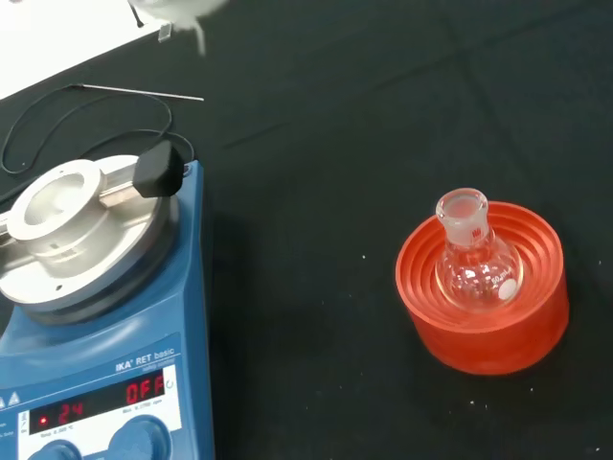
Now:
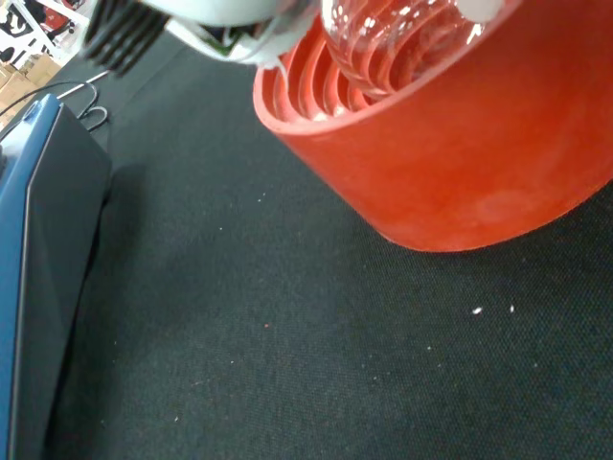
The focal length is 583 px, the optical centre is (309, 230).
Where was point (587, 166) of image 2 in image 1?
[526, 361]
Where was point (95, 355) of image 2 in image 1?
[233, 355]
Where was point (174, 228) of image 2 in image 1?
[285, 288]
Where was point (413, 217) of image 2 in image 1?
[455, 358]
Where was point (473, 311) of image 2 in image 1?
[470, 403]
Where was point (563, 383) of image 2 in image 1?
[501, 441]
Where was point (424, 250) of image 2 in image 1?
[450, 367]
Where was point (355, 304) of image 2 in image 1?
[413, 381]
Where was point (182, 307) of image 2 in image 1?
[300, 345]
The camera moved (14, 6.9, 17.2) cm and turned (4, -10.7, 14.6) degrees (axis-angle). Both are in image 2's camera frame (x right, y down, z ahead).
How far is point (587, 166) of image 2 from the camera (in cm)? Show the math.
In image 1: (526, 361)
Lens distortion: small
Corrected for the turn = (526, 361) rotated by (-4, 10.7, -14.6) degrees = (701, 338)
Shift in y = 338 - 166 = 172 px
Pixels from centre = 338 - 230 = 108 px
Depth = (focal length · move down - pixels from centre · move ahead) / shift = (583 · 6.9 - 108 · 17.2) / 172 = (4022.7 - 1857.6) / 172 = 2165.1 / 172 = 12.6 cm
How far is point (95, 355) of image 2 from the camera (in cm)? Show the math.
In image 1: (233, 355)
Lens distortion: small
Corrected for the turn = (233, 355) rotated by (-4, 10.7, -14.6) degrees = (381, 399)
Shift in x = 381 - 95 = 286 px
Pixels from centre = 381 - 309 = 72 px
Depth = (focal length · move right - pixels from centre · move ahead) / shift = (583 · 14 - 72 · 17.2) / 286 = (8162 - 1238.4) / 286 = 6923.6 / 286 = 24.2 cm
